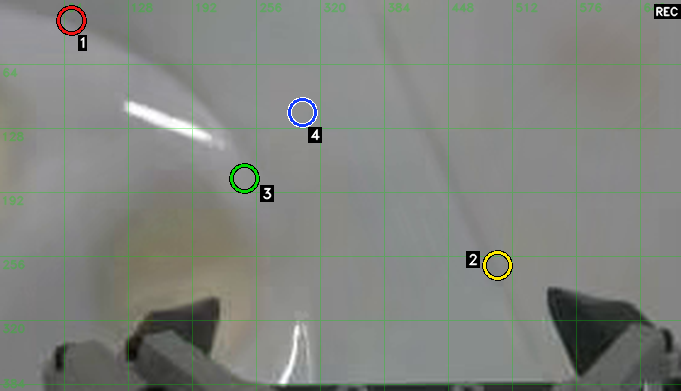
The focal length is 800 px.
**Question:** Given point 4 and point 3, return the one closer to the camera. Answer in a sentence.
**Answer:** From the camera's viewpoint, the closer of point 4 and point 3 is point 3.

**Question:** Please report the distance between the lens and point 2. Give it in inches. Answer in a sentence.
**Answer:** The camera's distance to point 2 comes out to 22.9 inches.

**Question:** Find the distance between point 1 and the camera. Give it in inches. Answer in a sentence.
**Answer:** The camera's distance to point 1 comes out to 17.3 inches.

